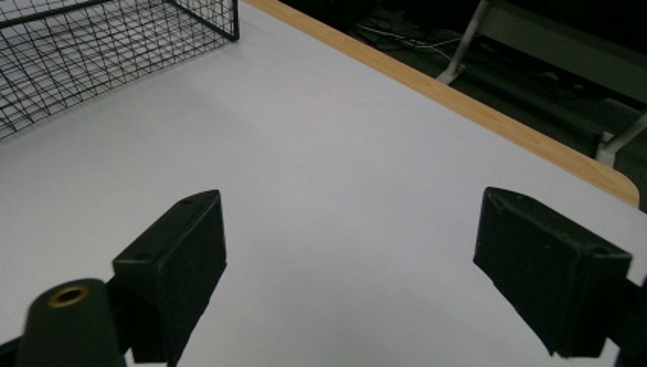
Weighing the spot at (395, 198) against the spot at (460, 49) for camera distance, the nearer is the spot at (395, 198).
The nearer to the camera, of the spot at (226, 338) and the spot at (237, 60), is the spot at (226, 338).
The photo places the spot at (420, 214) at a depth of 26.7 centimeters.
